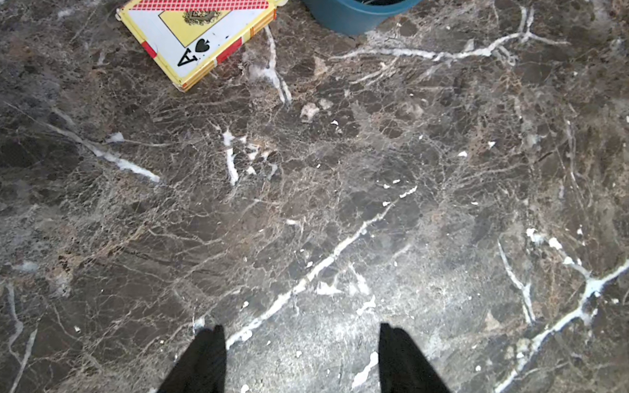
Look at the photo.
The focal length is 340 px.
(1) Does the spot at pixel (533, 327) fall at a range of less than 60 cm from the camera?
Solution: yep
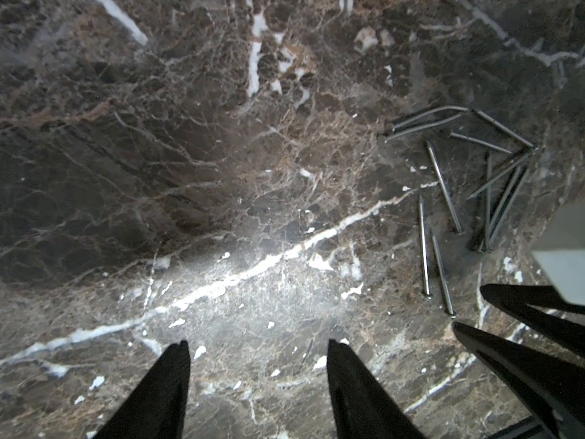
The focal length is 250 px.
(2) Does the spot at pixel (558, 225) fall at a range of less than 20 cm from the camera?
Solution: yep
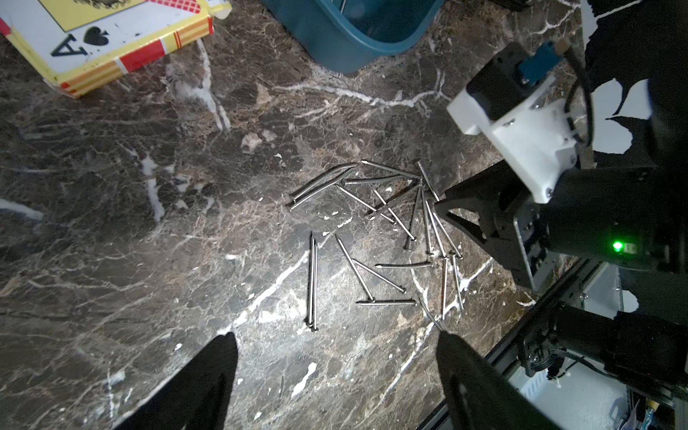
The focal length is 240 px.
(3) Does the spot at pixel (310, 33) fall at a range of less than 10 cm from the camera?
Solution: nope
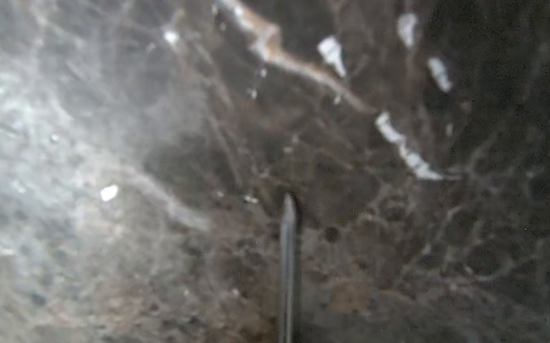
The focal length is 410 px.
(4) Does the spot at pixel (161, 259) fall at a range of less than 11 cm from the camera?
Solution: yep
